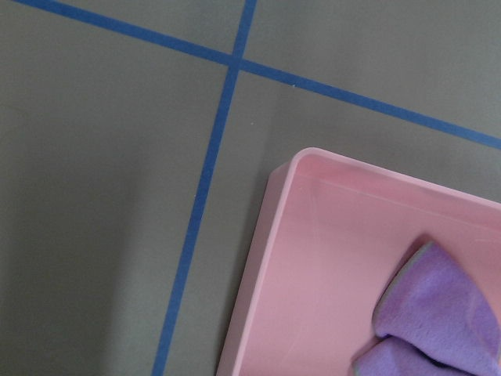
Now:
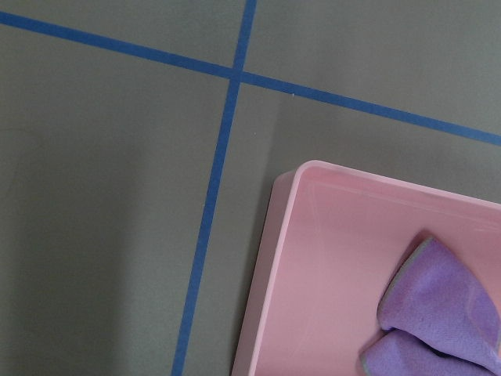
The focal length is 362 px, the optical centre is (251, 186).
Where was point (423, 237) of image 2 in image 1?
[423, 241]
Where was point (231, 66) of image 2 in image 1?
[230, 52]
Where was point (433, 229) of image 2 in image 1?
[434, 234]
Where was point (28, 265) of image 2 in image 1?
[7, 250]
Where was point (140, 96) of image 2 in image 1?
[134, 79]
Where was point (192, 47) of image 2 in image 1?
[191, 31]
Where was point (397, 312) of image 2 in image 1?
[393, 319]
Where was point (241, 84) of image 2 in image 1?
[240, 71]
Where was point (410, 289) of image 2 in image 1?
[408, 294]
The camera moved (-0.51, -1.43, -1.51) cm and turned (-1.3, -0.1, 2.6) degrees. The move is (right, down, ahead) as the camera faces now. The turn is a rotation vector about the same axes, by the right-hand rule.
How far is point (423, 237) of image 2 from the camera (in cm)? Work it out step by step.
Match in image 1: (423, 241)
Lens distortion: small
Without the rotation = (423, 241) rotated by (1.3, 0.1, -2.6) degrees = (425, 225)
Parallax in y = 225 - 237 = -12 px
Pixels from centre = 225 - 186 = 39 px
Depth = (focal length × move down - pixels from centre × move ahead) / parallax = (362 × (-1.43) - 39 × (-1.51)) / (-12) = (-517.66 - (-58.89)) / (-12) = -458.77 / (-12) = 38.2 cm
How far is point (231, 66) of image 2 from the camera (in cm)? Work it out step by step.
Match in image 1: (230, 52)
Lens distortion: small
Without the rotation = (230, 52) rotated by (1.3, 0.1, -2.6) degrees = (224, 44)
Parallax in y = 44 - 66 = -22 px
Pixels from centre = 44 - 186 = -142 px
Depth = (focal length × move down - pixels from centre × move ahead) / parallax = (362 × (-1.43) - (-142) × (-1.51)) / (-22) = (-517.66 - 214.42) / (-22) = -732.08 / (-22) = 33.3 cm
